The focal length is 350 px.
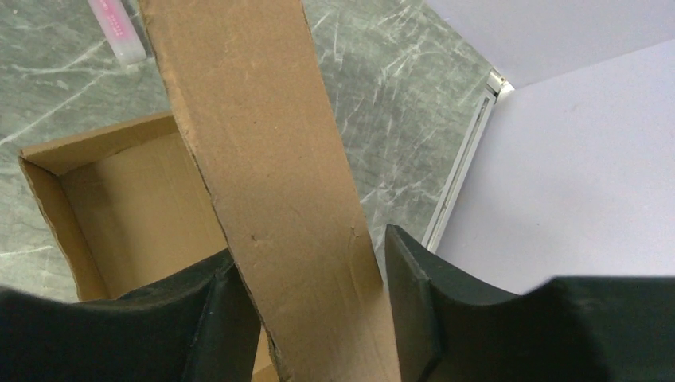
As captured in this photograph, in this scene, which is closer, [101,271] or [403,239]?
[403,239]

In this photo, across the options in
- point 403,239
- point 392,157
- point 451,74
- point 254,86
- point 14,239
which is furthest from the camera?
point 451,74

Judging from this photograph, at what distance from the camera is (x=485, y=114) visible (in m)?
0.514

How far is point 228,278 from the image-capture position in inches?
3.55

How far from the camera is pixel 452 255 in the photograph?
0.469 m

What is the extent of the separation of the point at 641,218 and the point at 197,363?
38.2 centimetres

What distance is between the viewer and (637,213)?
1.025 feet

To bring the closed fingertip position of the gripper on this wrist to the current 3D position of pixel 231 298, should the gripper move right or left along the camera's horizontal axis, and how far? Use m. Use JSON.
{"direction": "left", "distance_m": 0.024}

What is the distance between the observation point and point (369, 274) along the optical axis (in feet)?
0.392

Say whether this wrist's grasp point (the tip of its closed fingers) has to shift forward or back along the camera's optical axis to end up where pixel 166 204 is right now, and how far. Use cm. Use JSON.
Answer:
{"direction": "forward", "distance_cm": 16.9}

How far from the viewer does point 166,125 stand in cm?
29.8

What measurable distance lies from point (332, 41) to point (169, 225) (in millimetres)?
261

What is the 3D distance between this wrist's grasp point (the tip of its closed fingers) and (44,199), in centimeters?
23.8

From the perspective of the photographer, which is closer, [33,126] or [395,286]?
[395,286]

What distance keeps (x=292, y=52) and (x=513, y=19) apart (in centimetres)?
43.0

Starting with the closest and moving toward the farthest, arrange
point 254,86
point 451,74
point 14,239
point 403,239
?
point 254,86 < point 403,239 < point 14,239 < point 451,74

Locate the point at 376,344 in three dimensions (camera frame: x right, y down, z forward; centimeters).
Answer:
(1.2, 5.6, 12.3)

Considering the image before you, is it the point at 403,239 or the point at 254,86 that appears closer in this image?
the point at 254,86

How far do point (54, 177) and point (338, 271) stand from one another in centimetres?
29.2

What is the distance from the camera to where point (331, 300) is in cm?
11.0

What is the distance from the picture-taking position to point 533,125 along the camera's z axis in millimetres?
463

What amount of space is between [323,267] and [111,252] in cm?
27.6

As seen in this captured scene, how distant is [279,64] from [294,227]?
0.153 feet

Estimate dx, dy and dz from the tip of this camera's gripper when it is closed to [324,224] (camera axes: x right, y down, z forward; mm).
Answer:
(0, -8, -41)

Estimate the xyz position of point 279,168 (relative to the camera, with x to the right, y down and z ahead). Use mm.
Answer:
(-18, -6, 98)

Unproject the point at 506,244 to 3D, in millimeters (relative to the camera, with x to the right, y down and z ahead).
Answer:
(194, 66, 410)

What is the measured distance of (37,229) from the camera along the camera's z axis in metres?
0.278
